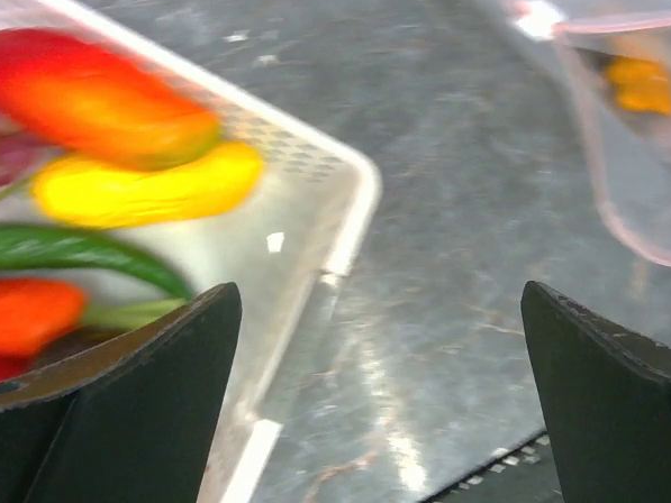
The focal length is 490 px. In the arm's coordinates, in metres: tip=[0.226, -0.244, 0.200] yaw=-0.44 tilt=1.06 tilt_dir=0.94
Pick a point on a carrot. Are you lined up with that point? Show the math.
Carrot: at (0, 317)
Going straight down, the gripper lands at: (315, 300)
Error right in the picture ~ -0.151 m
Error up in the picture ~ -0.008 m
Picture right, in the arm's axes = (cos(yaw), sin(yaw)) = (cos(-0.44), sin(-0.44)) = (0.905, -0.426)
Picture up, in the arm's axes = (-sin(yaw), cos(yaw)) = (0.426, 0.905)
Move = error right * picture right + error up * picture up = -0.151 * (0.905, -0.426) + (-0.008) * (0.426, 0.905) = (-0.140, 0.057) m
Target = tip + move = (0.226, -0.244) + (-0.140, 0.057) = (0.086, -0.187) m
Distance to move = sqrt((-0.140)**2 + 0.057**2) = 0.151 m
Lined up (within 0.02 m)? 0.151 >= 0.02, so no
